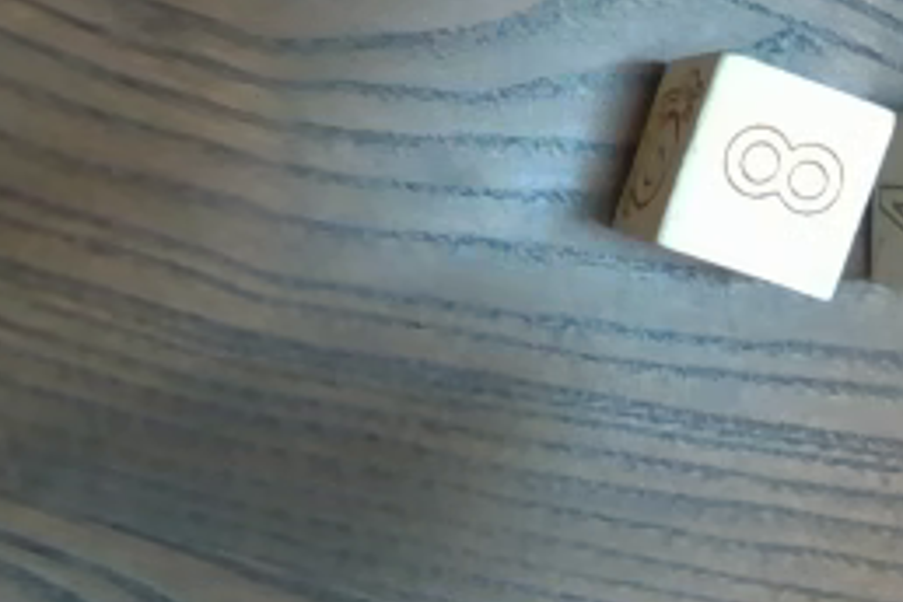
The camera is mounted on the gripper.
The whitish football cube near (747, 190) — how wide is it in reality? -> 0.04 meters
depth from camera for the whitish football cube near (747, 190) -> 0.17 meters
